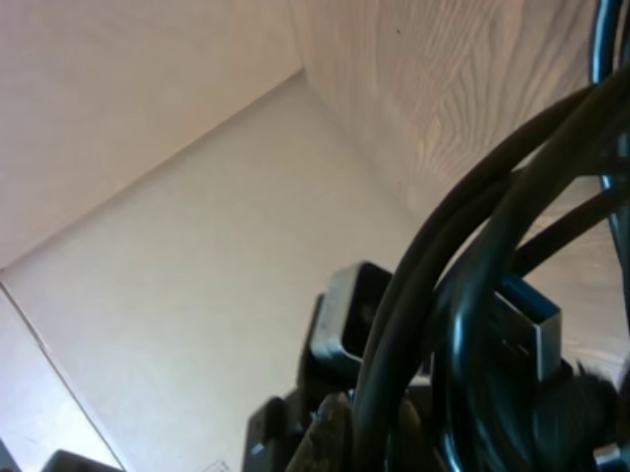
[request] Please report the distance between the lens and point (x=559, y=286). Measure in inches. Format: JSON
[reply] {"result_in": 17.8}
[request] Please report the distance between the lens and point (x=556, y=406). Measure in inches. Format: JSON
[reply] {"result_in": 5.0}
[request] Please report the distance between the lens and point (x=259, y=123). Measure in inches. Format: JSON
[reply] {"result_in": 37.2}
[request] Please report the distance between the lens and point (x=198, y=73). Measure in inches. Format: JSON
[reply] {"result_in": 27.3}
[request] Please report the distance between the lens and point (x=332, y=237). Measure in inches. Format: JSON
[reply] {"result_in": 37.3}
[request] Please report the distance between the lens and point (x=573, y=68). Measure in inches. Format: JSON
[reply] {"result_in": 9.2}
